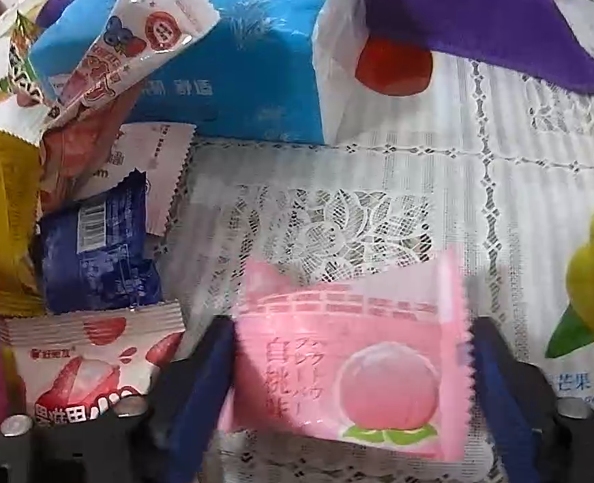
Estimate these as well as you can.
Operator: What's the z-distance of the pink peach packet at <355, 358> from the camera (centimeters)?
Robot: 9.4
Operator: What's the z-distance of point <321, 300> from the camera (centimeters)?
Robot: 10.2
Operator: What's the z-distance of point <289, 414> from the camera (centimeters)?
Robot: 9.8
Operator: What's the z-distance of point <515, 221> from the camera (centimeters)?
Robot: 13.6
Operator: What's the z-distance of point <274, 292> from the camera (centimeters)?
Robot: 11.4
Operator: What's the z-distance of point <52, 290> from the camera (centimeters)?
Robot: 12.9
